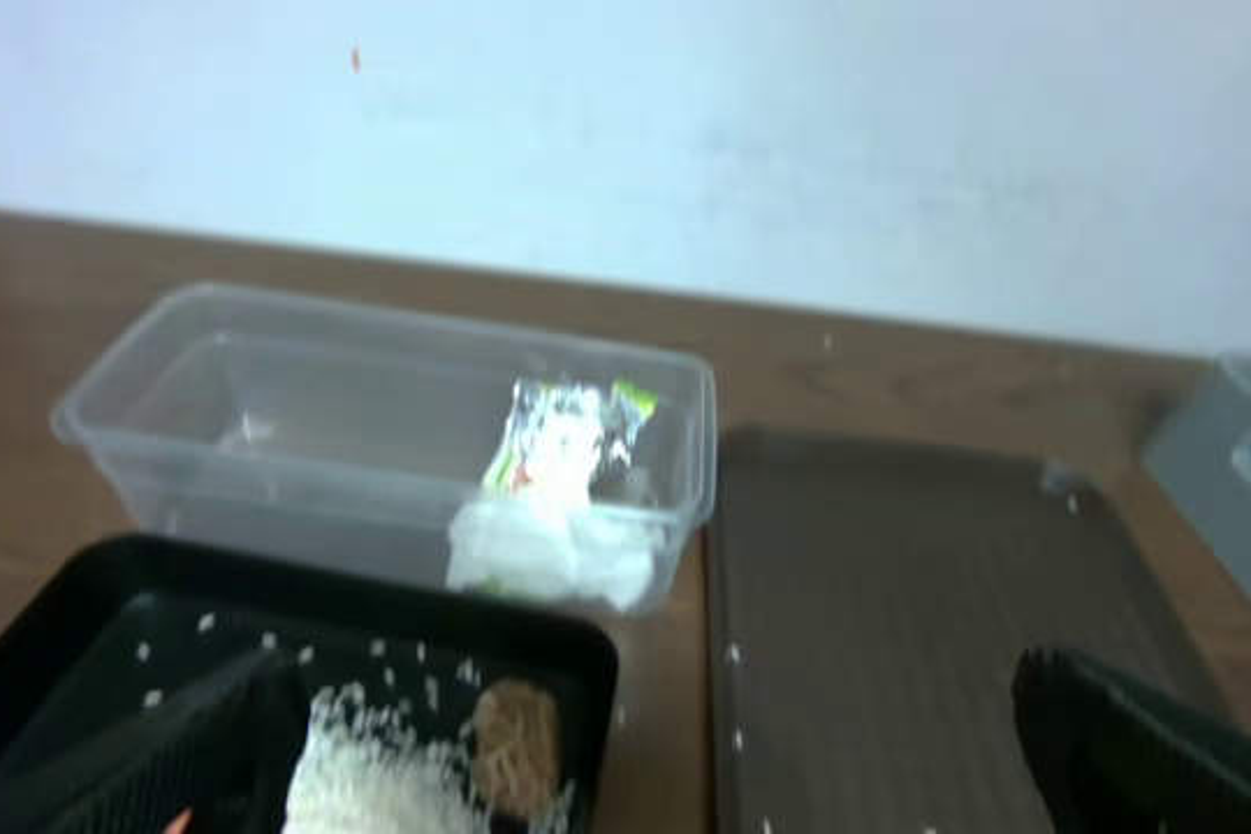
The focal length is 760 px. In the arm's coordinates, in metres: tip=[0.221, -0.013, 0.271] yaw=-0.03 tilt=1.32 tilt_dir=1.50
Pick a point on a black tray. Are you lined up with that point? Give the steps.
Black tray: pixel (59, 679)
Where the gripper would land if lowered vertically: below the picture
Offset right in the picture ≈ -0.240 m
Offset up in the picture ≈ 0.132 m
Picture right, in the arm's axes = (cos(yaw), sin(yaw)) = (cos(-0.03), sin(-0.03)) = (1.000, -0.030)
Picture up, in the arm's axes = (-sin(yaw), cos(yaw)) = (0.030, 1.000)
Move = offset right × picture right + offset up × picture up = -0.240 × (1.000, -0.030) + 0.132 × (0.030, 1.000) = (-0.236, 0.139) m
New position = tip + move = (0.221, -0.013) + (-0.236, 0.139) = (-0.015, 0.126) m
Distance to move = √((-0.236)² + 0.139²) = 0.274 m
Lined up (within 0.02 m)? 0.274 ≥ 0.02, so no
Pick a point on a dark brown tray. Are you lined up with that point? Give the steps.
Dark brown tray: pixel (913, 559)
Where the gripper would land if lowered vertically: below the picture
Offset right in the picture ≈ 0.210 m
Offset up in the picture ≈ 0.262 m
Picture right, in the arm's axes = (cos(yaw), sin(yaw)) = (cos(-0.03), sin(-0.03)) = (1.000, -0.030)
Picture up, in the arm's axes = (-sin(yaw), cos(yaw)) = (0.030, 1.000)
Move = offset right × picture right + offset up × picture up = 0.210 × (1.000, -0.030) + 0.262 × (0.030, 1.000) = (0.218, 0.256) m
New position = tip + move = (0.221, -0.013) + (0.218, 0.256) = (0.439, 0.243) m
Distance to move = √(0.218² + 0.256²) = 0.336 m
Lined up (within 0.02 m)? 0.336 ≥ 0.02, so no
